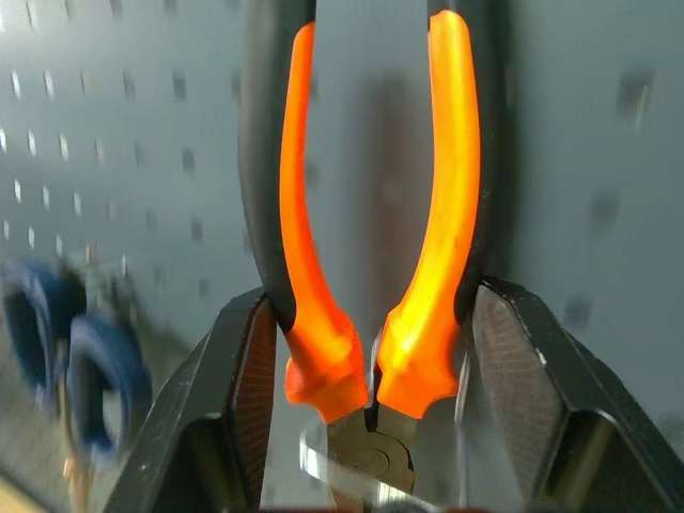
point (x=97, y=130) depth estimate - 6.4 in
dist point (x=327, y=324) to point (x=187, y=298) - 3.4 in
point (x=187, y=298) depth estimate - 6.2 in
point (x=557, y=71) or point (x=70, y=124) in front - point (x=557, y=71)
depth reading for point (x=403, y=328) - 3.5 in
point (x=675, y=78) z-depth - 3.2 in
